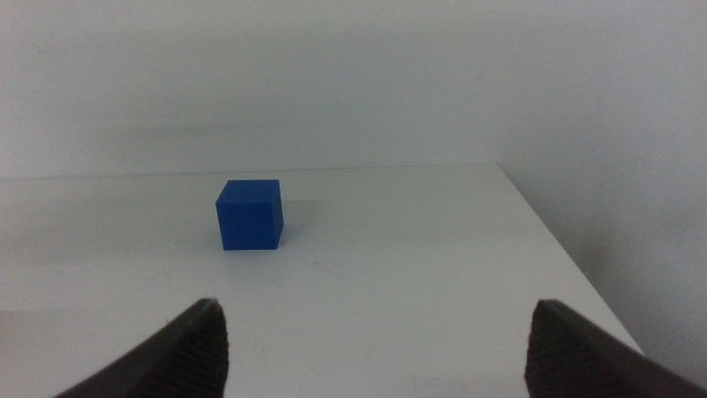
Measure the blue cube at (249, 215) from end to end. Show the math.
Physical size ≈ 6.8 cm
Endpoints: (249, 180), (249, 249)
Size in the image = 249 - 180 = 69 px
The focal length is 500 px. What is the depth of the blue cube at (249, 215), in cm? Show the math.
Distance = focal length · physical size / size in the image = 500 · 6.8 / 69 = 49.3 cm
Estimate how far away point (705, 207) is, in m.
0.468
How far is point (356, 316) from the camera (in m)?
0.378
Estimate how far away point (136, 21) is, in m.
0.574
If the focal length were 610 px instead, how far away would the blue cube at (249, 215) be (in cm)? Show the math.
Distance = focal length · physical size / size in the image = 610 · 6.8 / 69 = 60.1 cm
